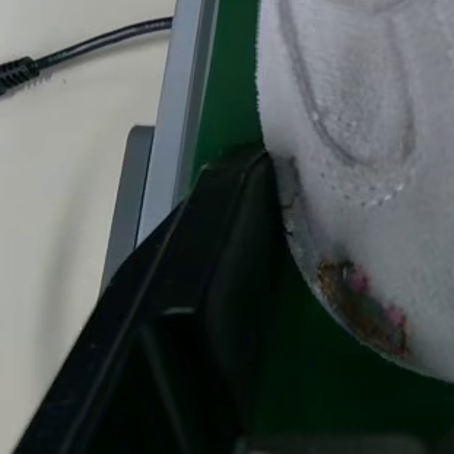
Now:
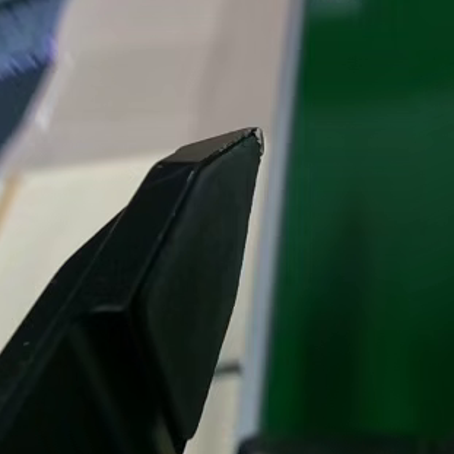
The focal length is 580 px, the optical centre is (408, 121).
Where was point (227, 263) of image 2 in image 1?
on the gripper
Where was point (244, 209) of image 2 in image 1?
on the gripper
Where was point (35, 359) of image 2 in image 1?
on the gripper
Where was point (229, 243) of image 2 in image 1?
on the gripper
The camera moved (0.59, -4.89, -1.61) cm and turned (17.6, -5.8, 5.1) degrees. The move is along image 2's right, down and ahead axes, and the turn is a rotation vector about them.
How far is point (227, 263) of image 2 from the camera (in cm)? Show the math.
Same point in image 1: it moves with the camera, so can't triangulate
Depth by eye ≈ 8.4 cm
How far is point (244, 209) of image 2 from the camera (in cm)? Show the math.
Same point in image 1: it moves with the camera, so can't triangulate
Depth by eye ≈ 9.5 cm
